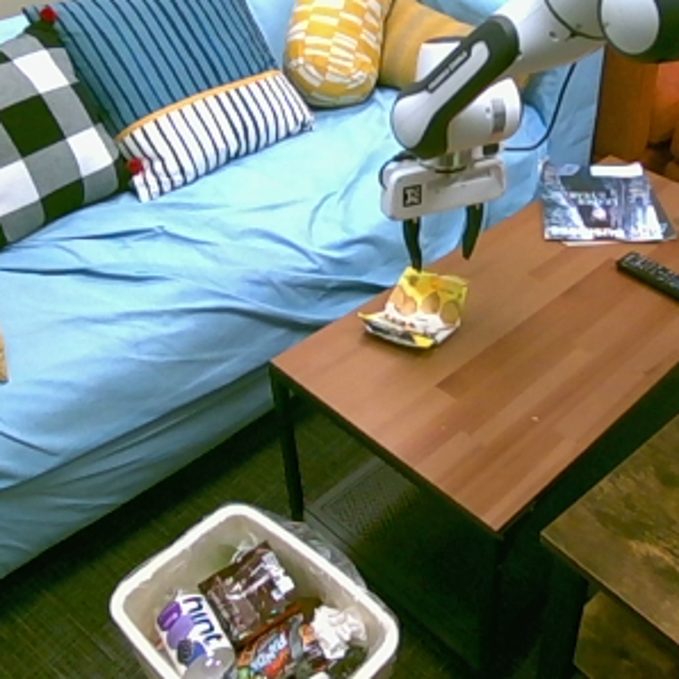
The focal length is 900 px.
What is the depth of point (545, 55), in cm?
101.0
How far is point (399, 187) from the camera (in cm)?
128.8
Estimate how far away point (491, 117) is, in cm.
117.2
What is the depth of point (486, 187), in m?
1.37
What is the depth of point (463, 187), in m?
1.34
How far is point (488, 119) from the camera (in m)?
1.17
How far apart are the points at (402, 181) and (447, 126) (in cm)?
18.4
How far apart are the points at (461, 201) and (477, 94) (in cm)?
30.7
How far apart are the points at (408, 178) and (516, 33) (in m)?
0.34
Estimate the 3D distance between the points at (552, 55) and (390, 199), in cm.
37.0
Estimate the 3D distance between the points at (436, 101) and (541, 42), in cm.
16.2
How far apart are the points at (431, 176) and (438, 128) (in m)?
0.20
